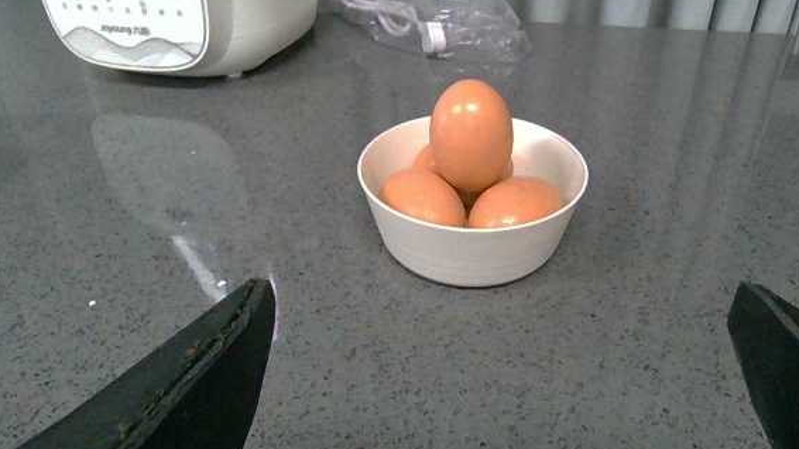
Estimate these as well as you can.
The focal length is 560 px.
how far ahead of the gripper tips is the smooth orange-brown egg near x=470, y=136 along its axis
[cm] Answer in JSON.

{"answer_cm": 17.0}

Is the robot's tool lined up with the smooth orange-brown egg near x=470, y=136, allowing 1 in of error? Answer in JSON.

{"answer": false}

